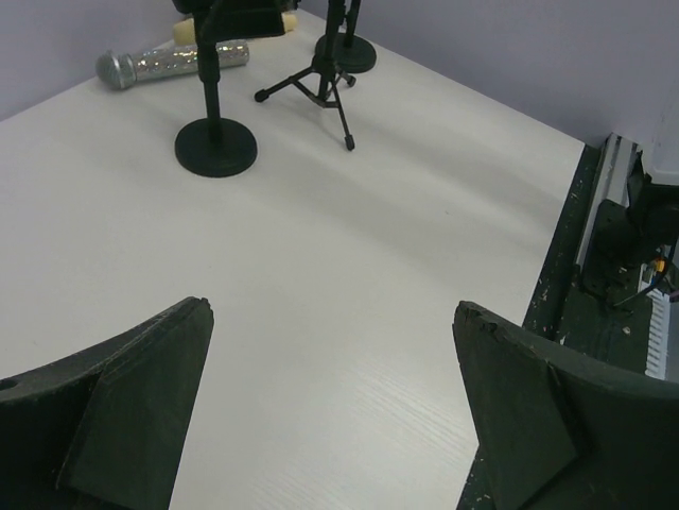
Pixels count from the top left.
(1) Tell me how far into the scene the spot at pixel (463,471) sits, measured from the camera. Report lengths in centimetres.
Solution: About 38.6 centimetres.
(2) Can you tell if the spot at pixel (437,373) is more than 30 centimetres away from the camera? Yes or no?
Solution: Yes.
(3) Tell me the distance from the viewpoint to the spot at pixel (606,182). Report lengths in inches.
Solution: Around 26.8 inches.
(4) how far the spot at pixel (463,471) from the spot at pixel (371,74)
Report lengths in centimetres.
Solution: Just about 64.6 centimetres.
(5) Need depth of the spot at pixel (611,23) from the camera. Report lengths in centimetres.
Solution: The spot at pixel (611,23) sits about 66.8 centimetres away.
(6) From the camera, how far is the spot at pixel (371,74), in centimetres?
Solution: 75.2 centimetres or so.
